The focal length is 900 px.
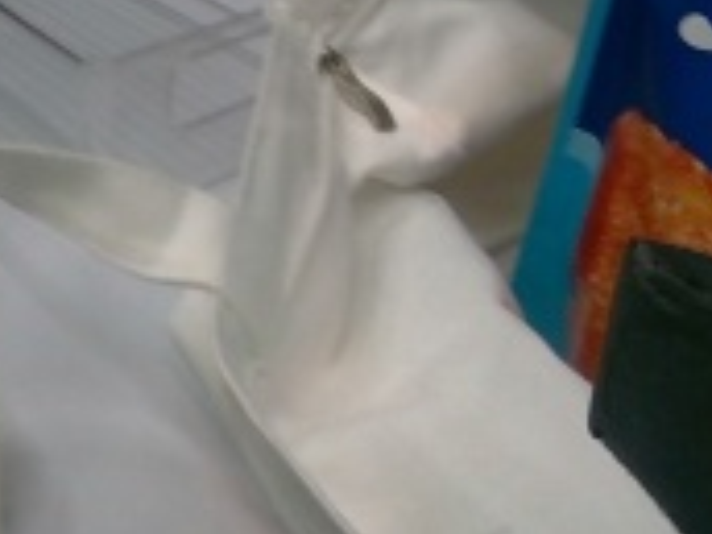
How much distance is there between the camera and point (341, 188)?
261 mm

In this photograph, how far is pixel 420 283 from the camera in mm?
260

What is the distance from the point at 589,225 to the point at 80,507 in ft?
0.553

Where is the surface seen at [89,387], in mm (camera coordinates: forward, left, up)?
(291, 89, -40)

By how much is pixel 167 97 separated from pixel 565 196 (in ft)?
0.474

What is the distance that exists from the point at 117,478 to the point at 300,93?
127 mm

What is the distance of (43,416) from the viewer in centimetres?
27.9

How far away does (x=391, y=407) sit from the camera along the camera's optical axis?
22.1 cm

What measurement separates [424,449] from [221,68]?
19.3 centimetres

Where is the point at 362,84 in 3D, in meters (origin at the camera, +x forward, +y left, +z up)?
(0.295, -0.001, 0.059)

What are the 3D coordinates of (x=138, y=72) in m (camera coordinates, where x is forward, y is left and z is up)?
(0.311, 0.077, 0.069)

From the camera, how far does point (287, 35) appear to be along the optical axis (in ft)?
0.881

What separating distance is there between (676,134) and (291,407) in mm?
115

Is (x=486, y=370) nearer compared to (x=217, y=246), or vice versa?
(x=217, y=246)

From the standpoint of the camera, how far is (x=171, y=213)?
197 mm

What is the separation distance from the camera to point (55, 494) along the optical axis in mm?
258

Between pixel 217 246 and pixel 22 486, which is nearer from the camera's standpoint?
pixel 217 246

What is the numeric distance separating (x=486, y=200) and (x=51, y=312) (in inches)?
6.17

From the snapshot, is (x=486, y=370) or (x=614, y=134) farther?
(x=614, y=134)

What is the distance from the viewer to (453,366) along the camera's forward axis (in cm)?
22.6

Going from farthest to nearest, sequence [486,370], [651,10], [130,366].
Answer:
[130,366]
[651,10]
[486,370]

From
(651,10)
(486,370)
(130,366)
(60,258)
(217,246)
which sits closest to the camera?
(217,246)

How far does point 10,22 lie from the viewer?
325 millimetres
